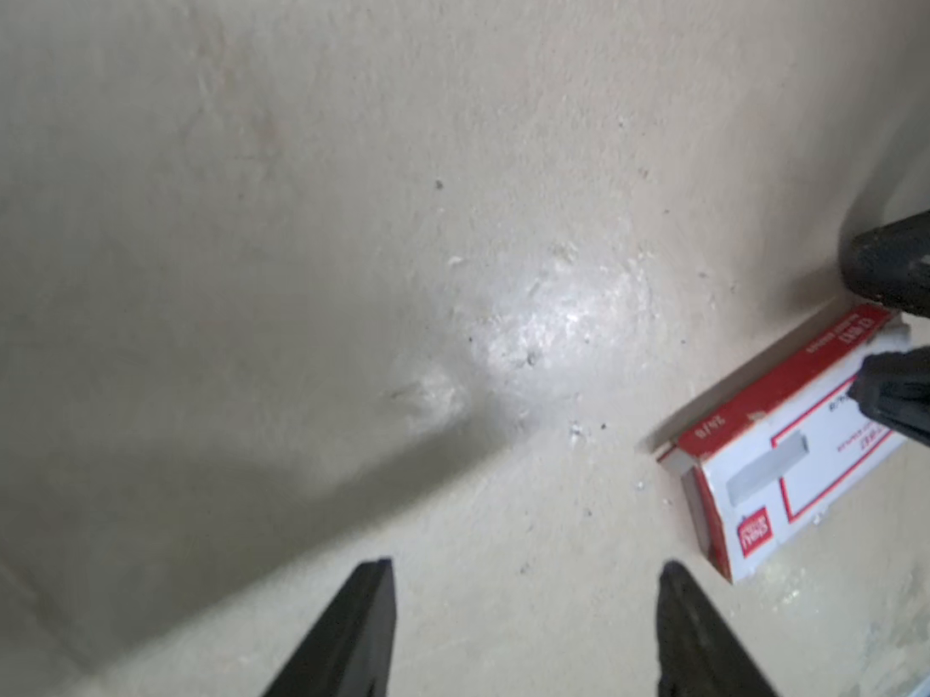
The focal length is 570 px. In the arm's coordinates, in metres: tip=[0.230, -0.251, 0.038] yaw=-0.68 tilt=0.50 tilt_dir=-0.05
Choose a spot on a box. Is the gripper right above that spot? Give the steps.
Box: at (787, 444)
Spot straight below the gripper: (460, 507)
Offset right in the picture ≈ 0.083 m
Offset up in the picture ≈ 0.001 m
Picture right, in the arm's axes = (cos(yaw), sin(yaw)) = (cos(-0.68), sin(-0.68)) = (0.778, -0.629)
Picture up, in the arm's axes = (-sin(yaw), cos(yaw)) = (0.629, 0.778)
Move = offset right × picture right + offset up × picture up = 0.083 × (0.778, -0.629) + 0.001 × (0.629, 0.778) = (0.065, -0.051) m
Goal = tip + move = (0.230, -0.251) + (0.065, -0.051) = (0.295, -0.302) m
Length of the move = √(0.065² + (-0.051)²) = 0.083 m
Lined up (within 0.02 m)? 0.083 ≥ 0.02, so no
